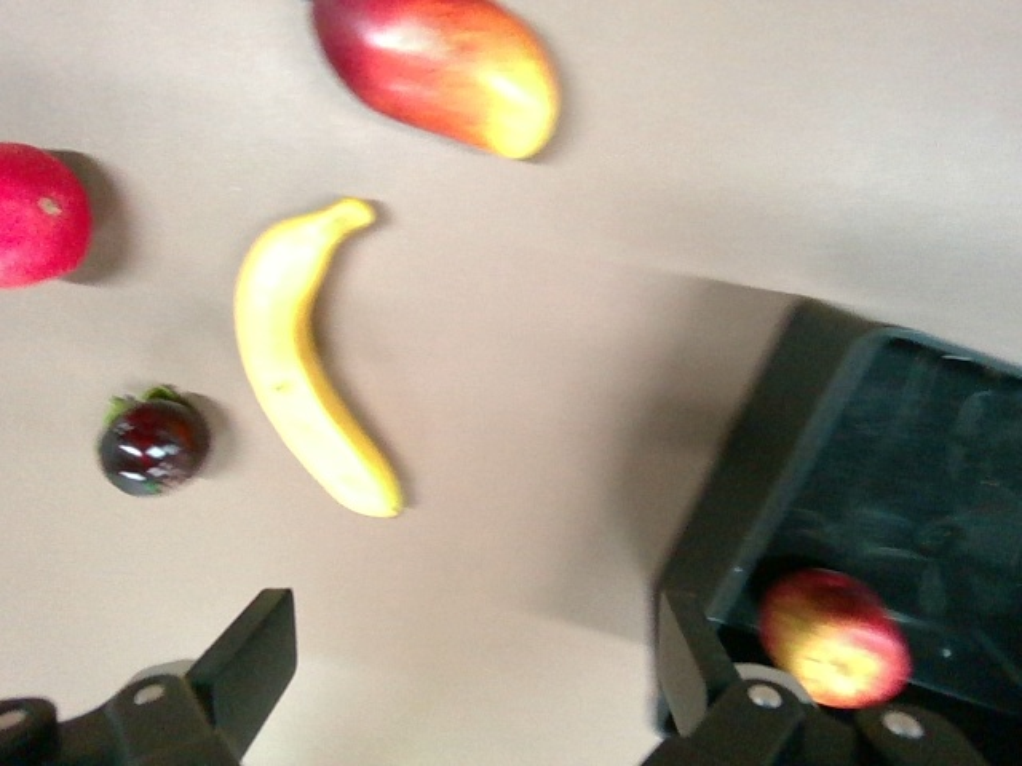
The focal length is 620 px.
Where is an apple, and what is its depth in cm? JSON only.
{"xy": [827, 631], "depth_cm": 34.2}
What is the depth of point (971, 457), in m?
0.36
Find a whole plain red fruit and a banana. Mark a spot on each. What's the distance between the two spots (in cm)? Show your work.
Whole plain red fruit: at (43, 203), depth ≈ 30.9 cm
Banana: at (289, 259), depth ≈ 33.0 cm
Gap across the image ≈ 11.9 cm
Depth gap = 33.0 - 30.9 = 2.1 cm
Distance = √(gap across the image² + depth gap²) = √(11.9² + 2.1²) = 12.1 cm
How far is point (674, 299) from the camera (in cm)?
34.8
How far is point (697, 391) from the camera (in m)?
0.37
